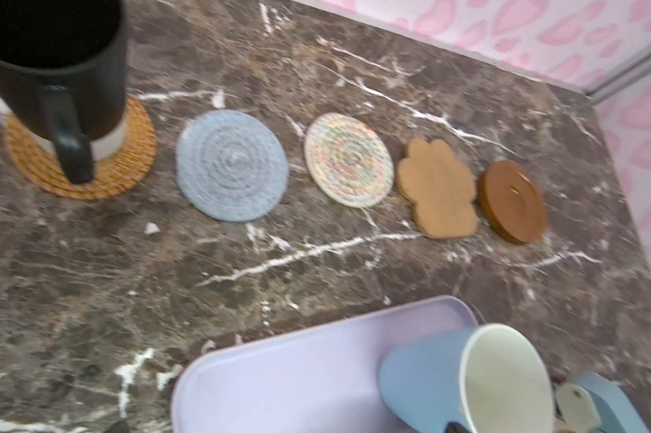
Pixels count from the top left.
Check whether the grey-blue coaster at (233,170) measures more than 20 cm from side to side.
Answer: Nope
Find the depth of the light blue cup at (485,356). Reply in plain English.
Answer: It's 25.0 cm away.
Which is at a greater distance from the camera, the black cup at (39,25) or the grey-blue coaster at (233,170)? Reply in plain English.
Answer: The grey-blue coaster is further.
What's the distance to the orange-tan coaster at (434,178) from the camera position? Reply in plain English.
Answer: It's roughly 38.5 cm from the lens.
